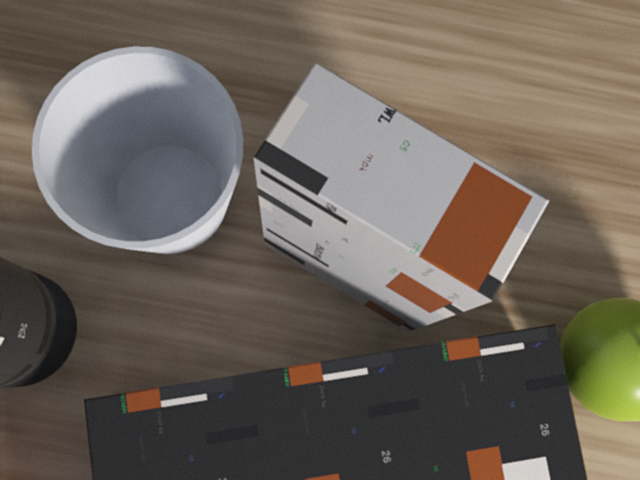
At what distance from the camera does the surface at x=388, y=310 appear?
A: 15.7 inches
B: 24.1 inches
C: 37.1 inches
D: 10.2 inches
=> A: 15.7 inches
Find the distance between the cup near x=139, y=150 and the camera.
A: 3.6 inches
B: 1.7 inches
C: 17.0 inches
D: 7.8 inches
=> C: 17.0 inches
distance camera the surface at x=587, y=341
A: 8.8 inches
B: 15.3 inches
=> B: 15.3 inches
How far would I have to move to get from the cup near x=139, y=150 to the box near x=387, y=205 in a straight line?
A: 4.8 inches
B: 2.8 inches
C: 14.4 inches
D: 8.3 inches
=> D: 8.3 inches
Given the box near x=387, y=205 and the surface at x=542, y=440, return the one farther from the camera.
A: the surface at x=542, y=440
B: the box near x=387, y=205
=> A: the surface at x=542, y=440
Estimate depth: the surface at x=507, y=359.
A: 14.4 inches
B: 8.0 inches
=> A: 14.4 inches
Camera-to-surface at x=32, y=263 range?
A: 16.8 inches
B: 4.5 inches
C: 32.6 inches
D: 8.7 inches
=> A: 16.8 inches
